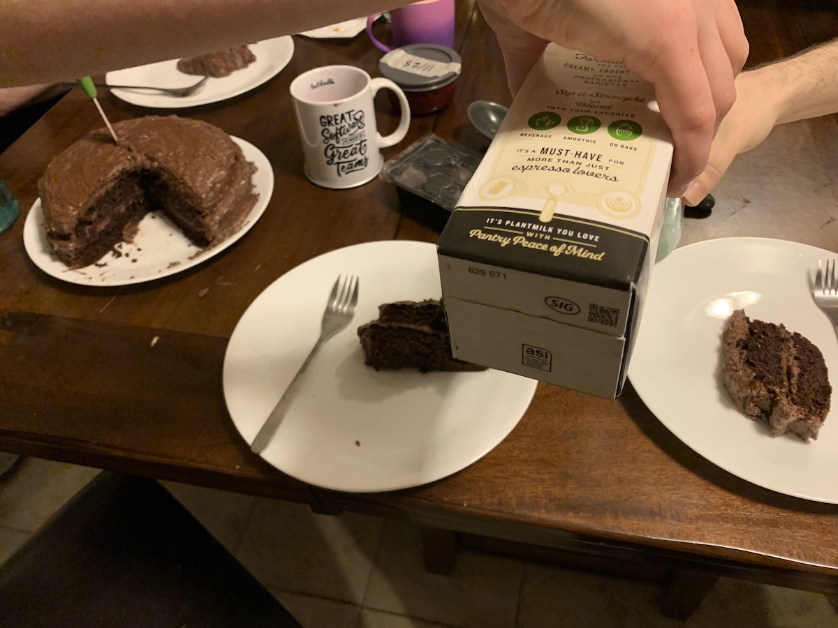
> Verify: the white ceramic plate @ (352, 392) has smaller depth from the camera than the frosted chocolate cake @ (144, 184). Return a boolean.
True
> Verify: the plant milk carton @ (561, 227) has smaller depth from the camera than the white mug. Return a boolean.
True
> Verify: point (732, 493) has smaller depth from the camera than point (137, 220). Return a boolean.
True
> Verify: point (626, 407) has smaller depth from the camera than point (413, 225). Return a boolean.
True
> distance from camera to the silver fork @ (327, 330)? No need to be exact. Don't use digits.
Fifty-three centimetres.
